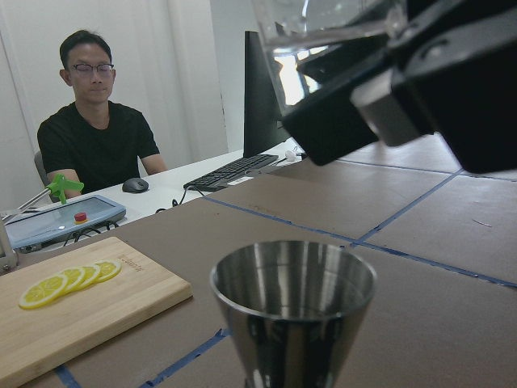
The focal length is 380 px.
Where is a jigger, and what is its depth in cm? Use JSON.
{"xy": [293, 298], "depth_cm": 14.2}
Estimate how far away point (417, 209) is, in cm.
65.9
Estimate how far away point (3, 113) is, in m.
2.143
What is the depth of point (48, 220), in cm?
101.3
